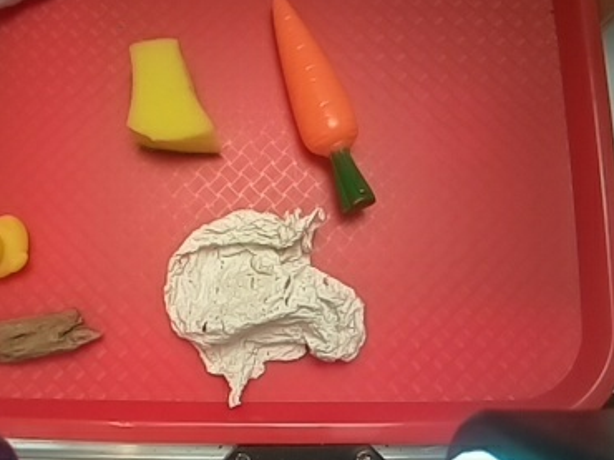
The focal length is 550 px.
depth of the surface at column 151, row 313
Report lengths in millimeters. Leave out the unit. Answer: 286
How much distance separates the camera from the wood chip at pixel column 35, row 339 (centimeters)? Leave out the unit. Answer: 27.0
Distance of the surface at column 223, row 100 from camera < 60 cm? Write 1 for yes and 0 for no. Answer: 1
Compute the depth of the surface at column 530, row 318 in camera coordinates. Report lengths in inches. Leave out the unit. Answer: 12.4
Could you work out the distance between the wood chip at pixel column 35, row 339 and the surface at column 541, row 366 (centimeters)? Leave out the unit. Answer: 27.7
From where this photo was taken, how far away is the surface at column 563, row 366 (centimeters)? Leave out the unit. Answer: 31.5
